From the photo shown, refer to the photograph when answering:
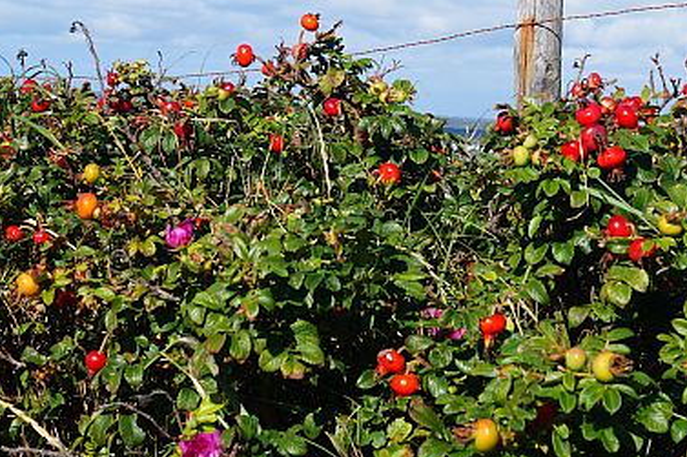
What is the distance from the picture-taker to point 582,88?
326 cm

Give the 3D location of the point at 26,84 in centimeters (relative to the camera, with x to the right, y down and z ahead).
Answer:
(-103, -47, 412)

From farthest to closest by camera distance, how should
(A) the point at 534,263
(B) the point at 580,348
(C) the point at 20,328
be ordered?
1. (C) the point at 20,328
2. (A) the point at 534,263
3. (B) the point at 580,348

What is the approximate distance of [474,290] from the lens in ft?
9.04

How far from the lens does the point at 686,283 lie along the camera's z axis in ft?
8.82

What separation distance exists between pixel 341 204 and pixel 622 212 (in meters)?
0.73

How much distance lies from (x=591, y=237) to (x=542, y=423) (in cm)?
47

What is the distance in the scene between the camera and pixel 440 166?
135 inches

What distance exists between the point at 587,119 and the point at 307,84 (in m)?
1.14

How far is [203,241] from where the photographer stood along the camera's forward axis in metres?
2.76

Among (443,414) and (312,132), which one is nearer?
(443,414)

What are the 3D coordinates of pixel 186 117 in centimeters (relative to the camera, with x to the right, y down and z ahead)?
(-44, -31, 359)

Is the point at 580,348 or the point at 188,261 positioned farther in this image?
the point at 188,261

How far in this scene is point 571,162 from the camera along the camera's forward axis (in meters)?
2.62

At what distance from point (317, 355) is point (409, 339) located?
7.8 inches

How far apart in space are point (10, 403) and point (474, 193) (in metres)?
1.27

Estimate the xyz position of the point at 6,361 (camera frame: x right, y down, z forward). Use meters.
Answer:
(-0.85, 0.34, 3.27)

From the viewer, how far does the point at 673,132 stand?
3.06 meters

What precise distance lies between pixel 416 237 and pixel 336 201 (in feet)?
0.96

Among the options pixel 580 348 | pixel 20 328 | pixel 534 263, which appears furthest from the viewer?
pixel 20 328

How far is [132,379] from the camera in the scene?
276 cm

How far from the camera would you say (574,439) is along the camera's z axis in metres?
2.37

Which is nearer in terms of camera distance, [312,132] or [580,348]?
[580,348]
